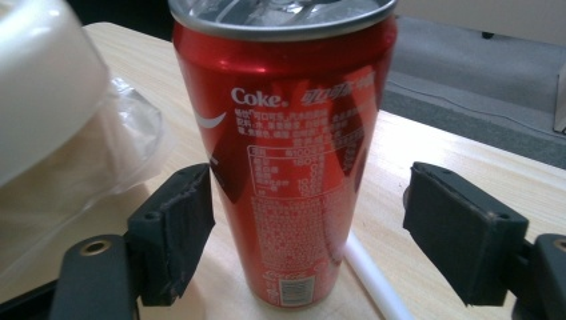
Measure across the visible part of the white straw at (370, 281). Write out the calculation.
Physical size ≈ 1.2 cm
Edges: (364, 286), (382, 274)
Size in pixels = √((382 − 364)² + (286 − 274)²) = 22 px
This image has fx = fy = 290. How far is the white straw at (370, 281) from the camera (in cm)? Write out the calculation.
Distance = focal length × physical size / size in pixels = 290 × 1.2 / 22 = 15.8 cm
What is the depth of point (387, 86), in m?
1.457
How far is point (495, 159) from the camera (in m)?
0.228
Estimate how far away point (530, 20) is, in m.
1.039
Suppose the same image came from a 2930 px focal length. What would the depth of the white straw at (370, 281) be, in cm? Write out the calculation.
Distance = focal length × physical size / size in pixels = 2930 × 1.2 / 22 = 159.8 cm
